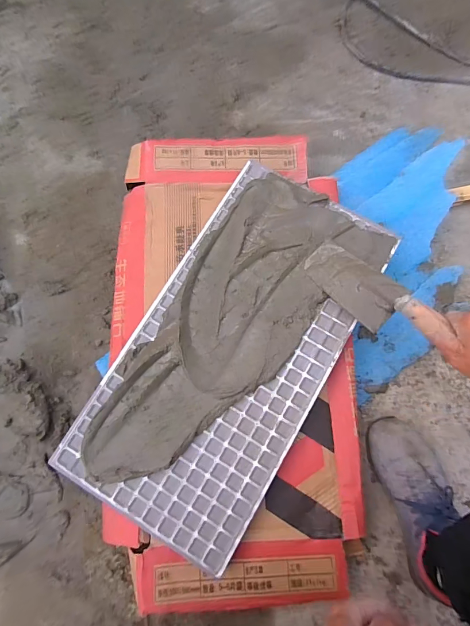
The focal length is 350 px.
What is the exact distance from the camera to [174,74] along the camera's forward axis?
0.77 metres

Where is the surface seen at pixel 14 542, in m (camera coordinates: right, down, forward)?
(-0.362, 0.377, 0.576)

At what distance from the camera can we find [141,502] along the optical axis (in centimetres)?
51.1

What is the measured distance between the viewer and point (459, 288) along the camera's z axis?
66.6cm

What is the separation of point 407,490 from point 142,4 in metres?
1.14

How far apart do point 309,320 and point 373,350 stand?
16.0cm

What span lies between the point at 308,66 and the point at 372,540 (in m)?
0.95

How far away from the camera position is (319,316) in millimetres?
567

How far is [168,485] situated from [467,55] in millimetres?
1046

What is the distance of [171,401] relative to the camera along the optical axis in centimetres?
53.8

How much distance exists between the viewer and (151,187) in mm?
650

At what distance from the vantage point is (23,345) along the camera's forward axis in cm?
65.0

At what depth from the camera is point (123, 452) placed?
516 millimetres

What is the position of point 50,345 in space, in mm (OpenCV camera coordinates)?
(-341, 60, 650)

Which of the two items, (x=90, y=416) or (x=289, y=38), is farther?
(x=289, y=38)

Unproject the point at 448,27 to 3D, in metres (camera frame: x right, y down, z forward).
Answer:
(0.472, -0.631, 0.776)

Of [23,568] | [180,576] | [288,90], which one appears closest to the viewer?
[180,576]

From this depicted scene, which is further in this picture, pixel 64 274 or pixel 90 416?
pixel 64 274

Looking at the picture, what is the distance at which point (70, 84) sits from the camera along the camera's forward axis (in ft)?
2.49

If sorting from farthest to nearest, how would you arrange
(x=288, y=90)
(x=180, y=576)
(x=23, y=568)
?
(x=288, y=90), (x=23, y=568), (x=180, y=576)

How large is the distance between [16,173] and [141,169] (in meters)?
0.28

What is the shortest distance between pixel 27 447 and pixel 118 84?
753 millimetres

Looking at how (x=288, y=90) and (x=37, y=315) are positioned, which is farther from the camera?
(x=288, y=90)
